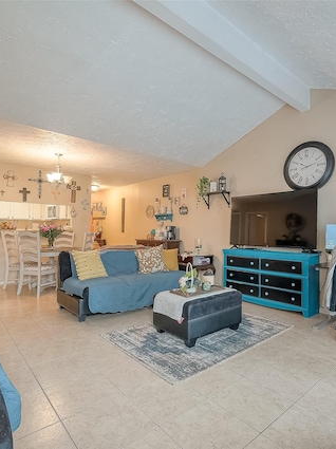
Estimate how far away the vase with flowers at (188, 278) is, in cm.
303.3
